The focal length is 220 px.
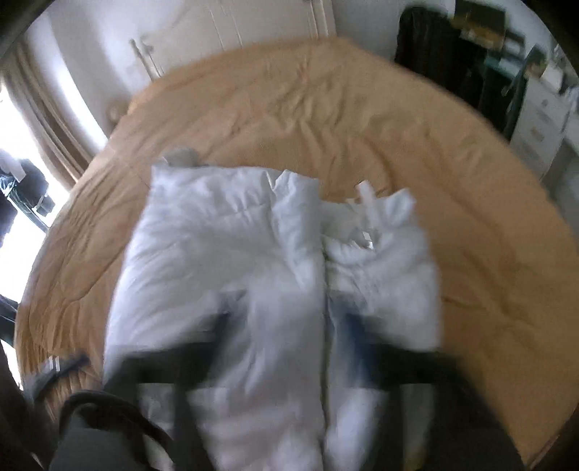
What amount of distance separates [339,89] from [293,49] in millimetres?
763

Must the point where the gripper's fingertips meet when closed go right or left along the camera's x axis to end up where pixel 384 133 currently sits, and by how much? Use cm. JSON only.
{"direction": "right", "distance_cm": 15.5}

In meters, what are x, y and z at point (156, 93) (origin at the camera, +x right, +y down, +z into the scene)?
(-0.869, -0.961, 1.034)

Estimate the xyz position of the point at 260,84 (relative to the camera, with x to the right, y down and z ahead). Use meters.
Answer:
(-0.090, -0.499, 0.586)

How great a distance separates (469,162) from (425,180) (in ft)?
0.342

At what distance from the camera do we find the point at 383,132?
1.012ft

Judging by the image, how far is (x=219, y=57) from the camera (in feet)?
3.407

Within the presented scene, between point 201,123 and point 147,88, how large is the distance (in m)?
1.270

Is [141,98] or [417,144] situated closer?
[417,144]

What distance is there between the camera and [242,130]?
0.407 m

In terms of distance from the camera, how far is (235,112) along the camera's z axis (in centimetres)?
47.6

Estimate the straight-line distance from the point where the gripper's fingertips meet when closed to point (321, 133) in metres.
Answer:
0.299

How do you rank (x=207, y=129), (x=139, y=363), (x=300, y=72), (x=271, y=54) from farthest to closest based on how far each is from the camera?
(x=271, y=54), (x=300, y=72), (x=207, y=129), (x=139, y=363)

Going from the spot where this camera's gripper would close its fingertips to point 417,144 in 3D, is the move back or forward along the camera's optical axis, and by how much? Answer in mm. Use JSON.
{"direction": "forward", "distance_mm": 150}

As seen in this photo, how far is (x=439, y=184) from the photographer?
9.52 inches

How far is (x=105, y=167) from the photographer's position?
57.0 centimetres

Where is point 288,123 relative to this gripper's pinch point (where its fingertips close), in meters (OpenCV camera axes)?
(0.000, -0.256, 0.251)

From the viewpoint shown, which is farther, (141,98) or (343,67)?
(141,98)

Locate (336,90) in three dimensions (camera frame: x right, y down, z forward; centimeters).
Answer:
(11.9, -36.3, 44.3)

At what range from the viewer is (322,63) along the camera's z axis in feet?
2.023

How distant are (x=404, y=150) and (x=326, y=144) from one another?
0.121 m

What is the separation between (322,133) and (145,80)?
182.0 cm

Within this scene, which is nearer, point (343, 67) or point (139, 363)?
point (139, 363)

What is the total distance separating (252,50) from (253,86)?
0.816 metres

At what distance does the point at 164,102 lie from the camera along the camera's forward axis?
31.47 inches

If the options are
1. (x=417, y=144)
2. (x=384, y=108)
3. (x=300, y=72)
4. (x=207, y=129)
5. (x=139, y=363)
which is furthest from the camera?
(x=300, y=72)

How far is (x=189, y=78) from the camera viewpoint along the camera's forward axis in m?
1.006
